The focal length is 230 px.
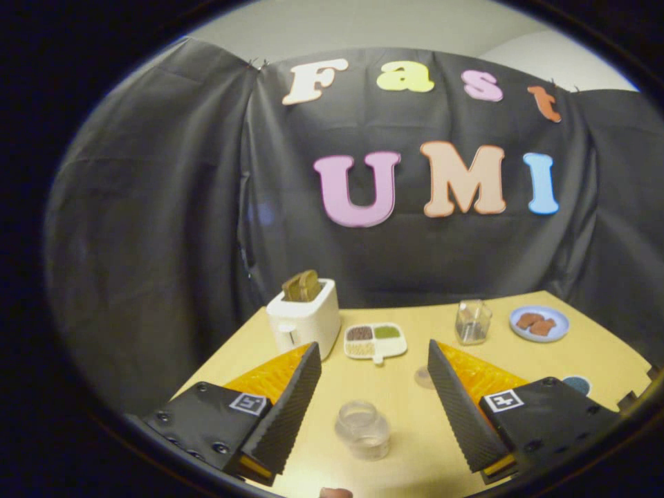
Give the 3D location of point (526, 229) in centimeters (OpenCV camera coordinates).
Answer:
(81.2, -11.1, 70.5)

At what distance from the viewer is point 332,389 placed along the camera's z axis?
1.269 feet

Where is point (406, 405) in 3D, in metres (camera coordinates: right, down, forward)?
(0.120, 0.341, 0.314)

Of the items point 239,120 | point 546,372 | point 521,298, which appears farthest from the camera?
point 239,120

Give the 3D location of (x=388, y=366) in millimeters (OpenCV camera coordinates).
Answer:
(114, 306, 437)

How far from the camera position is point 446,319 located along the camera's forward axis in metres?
0.596

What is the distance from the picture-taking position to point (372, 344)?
0.517 metres

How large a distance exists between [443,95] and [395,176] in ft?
1.591

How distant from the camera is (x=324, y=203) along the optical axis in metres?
0.826

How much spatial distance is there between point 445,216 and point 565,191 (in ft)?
2.345

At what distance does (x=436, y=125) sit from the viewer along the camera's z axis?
0.681 meters

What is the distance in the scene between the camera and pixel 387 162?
29.74 inches

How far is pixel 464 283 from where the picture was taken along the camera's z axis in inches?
31.46

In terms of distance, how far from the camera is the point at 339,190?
0.806 meters

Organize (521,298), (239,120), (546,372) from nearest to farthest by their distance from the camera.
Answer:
(546,372) → (521,298) → (239,120)

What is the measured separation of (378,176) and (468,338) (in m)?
0.673

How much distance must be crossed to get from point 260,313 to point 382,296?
474 mm

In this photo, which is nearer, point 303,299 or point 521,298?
point 303,299

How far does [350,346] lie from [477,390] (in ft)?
1.630

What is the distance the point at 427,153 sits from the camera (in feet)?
2.361

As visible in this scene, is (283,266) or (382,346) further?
(283,266)

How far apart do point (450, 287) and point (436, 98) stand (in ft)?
2.984

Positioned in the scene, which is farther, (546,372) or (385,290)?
(385,290)
